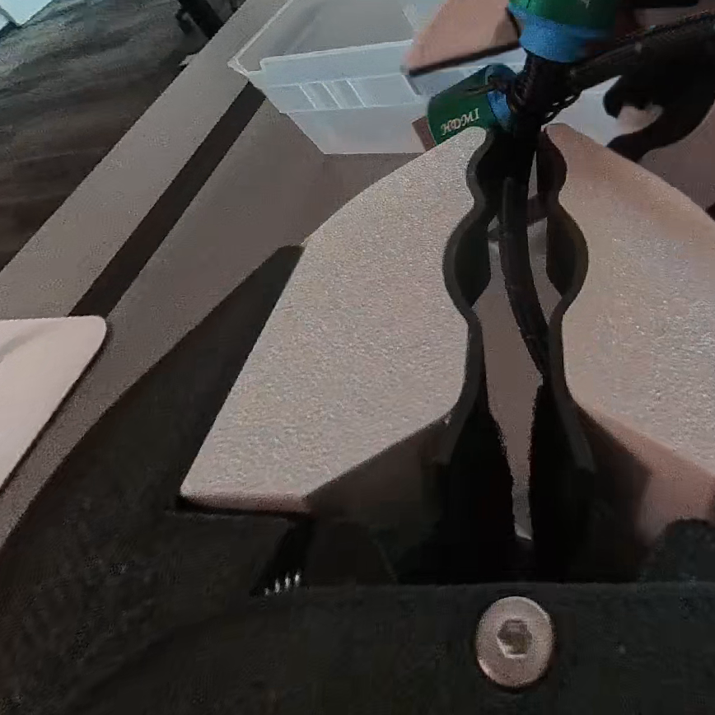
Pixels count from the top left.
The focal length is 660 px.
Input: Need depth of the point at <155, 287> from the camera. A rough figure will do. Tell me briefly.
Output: 54cm, roughly.
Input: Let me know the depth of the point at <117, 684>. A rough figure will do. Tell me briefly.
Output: I'd estimate 6cm.
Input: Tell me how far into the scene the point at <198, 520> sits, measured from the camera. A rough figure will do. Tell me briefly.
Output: Looks like 7cm.
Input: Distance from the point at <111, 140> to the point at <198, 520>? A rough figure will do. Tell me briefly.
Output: ~294cm
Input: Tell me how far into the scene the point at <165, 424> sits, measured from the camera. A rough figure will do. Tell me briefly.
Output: Its depth is about 8cm.
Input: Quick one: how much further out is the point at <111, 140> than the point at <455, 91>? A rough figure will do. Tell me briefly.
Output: 261cm farther.
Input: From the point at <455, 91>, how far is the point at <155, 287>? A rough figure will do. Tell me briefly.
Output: Roughly 45cm in a straight line.
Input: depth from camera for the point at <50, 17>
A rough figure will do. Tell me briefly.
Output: Somewhere near 451cm.
